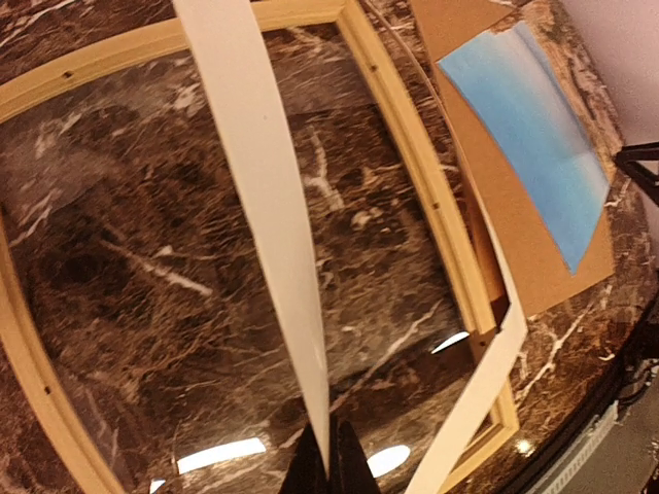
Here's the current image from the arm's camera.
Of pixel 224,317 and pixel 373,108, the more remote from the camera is pixel 373,108.
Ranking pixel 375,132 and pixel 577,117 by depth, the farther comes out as pixel 577,117.
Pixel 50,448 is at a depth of 0.18 m.
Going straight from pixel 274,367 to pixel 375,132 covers 0.20 m.
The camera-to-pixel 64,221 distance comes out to 0.20 m.
